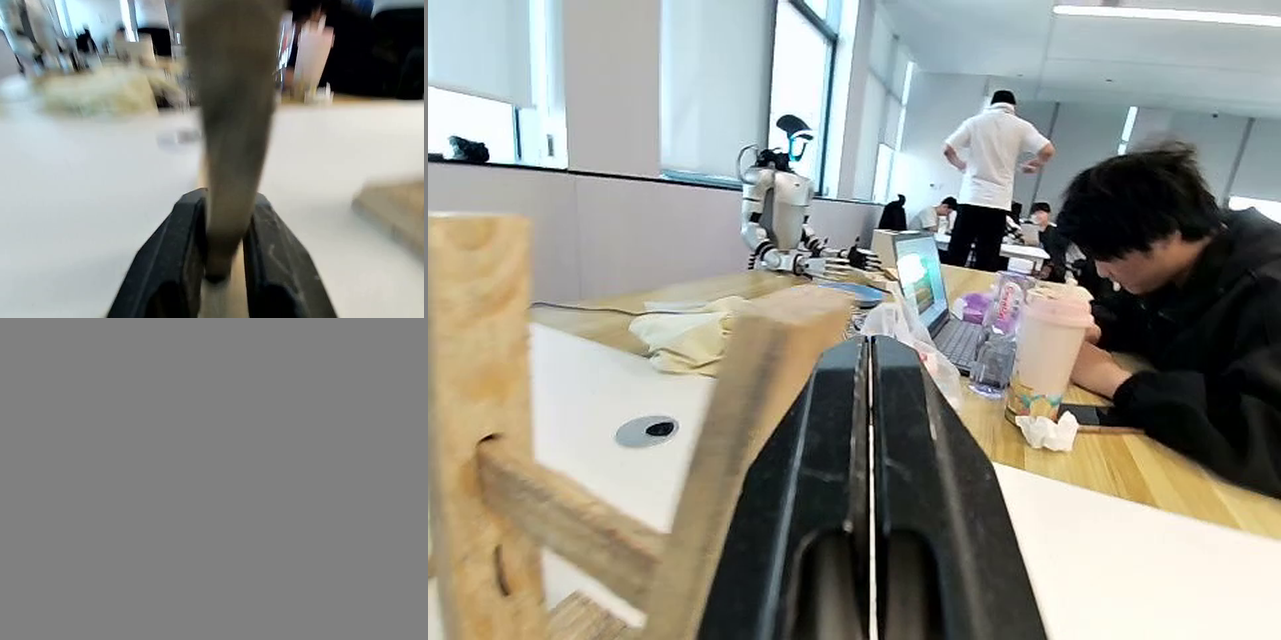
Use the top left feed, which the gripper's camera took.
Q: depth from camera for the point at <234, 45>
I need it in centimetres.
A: 3.8cm
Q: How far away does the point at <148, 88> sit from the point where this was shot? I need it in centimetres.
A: 37.4cm
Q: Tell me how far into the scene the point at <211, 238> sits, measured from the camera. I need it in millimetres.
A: 65mm
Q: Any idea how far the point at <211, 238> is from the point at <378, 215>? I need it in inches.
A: 5.7in
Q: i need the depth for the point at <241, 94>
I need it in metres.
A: 0.042m
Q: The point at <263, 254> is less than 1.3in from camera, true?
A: No
